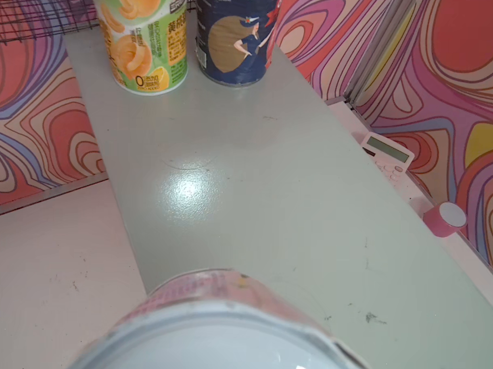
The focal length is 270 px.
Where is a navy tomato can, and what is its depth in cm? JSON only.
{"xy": [235, 12], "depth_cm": 21.1}
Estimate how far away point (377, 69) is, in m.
0.731
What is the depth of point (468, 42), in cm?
53.8
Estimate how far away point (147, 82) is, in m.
0.242
